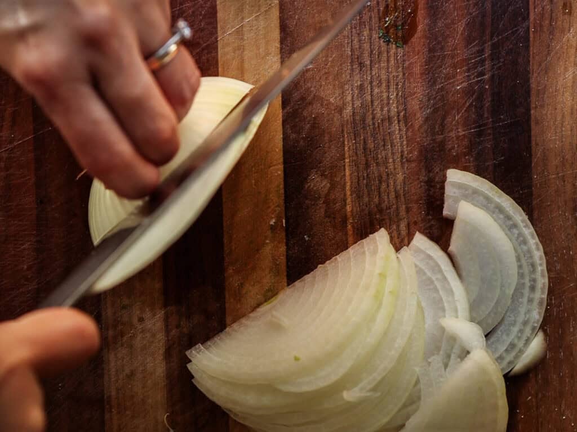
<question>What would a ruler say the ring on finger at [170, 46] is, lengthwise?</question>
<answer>About 0.8 inches</answer>
